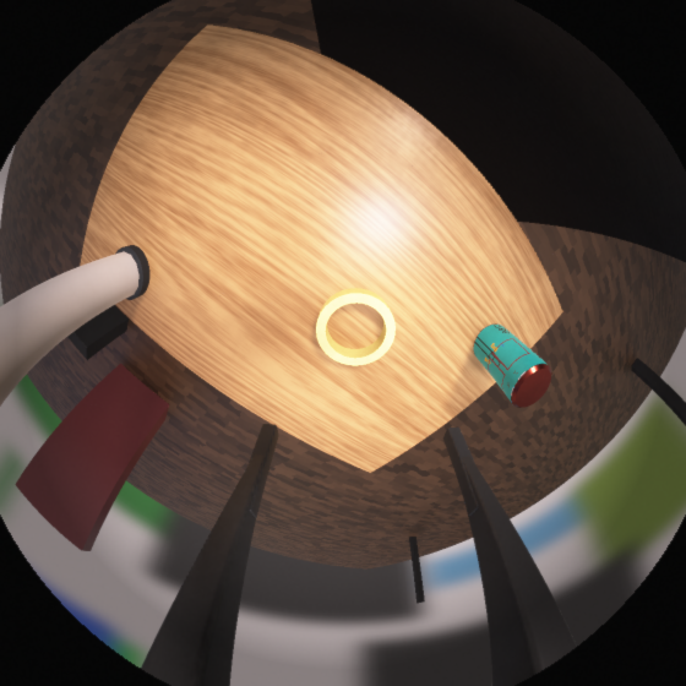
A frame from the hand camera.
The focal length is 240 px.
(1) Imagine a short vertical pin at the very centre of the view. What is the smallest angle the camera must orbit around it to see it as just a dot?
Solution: 28°
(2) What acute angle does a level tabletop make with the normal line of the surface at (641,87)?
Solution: 0°
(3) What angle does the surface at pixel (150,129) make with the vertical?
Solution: 90°
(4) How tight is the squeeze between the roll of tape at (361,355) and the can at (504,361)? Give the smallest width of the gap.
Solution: 133mm
